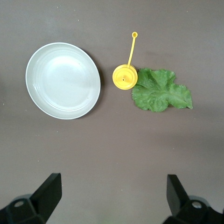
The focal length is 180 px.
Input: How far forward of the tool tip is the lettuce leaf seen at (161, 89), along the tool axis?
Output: Around 32.1 centimeters
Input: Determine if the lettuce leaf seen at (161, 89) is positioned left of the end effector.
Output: No
